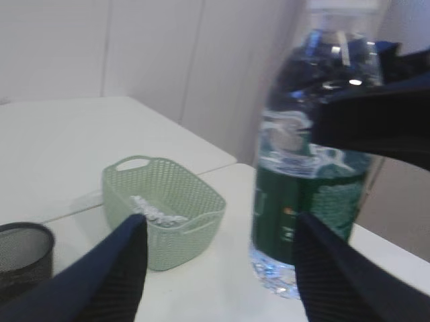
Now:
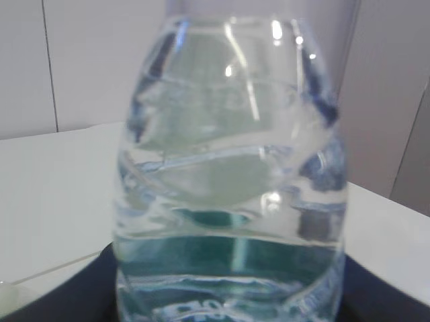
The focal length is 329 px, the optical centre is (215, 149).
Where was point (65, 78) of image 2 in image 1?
out of view
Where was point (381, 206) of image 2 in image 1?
hidden
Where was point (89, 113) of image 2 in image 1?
[5, 86]
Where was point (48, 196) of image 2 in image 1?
out of view
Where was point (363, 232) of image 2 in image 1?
hidden
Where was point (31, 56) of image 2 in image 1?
out of view
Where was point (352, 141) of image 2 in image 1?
hidden
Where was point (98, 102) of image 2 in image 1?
[15, 75]
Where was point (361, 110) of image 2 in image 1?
hidden
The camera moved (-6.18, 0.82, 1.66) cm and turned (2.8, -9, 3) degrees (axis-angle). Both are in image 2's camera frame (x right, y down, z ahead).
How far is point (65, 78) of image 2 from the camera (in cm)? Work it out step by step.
Match in image 1: out of view, so can't triangulate
Depth by eye: about 94.7 cm
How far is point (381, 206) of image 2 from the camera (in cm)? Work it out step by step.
Match in image 1: hidden, so can't triangulate
Depth by eye: about 74.3 cm
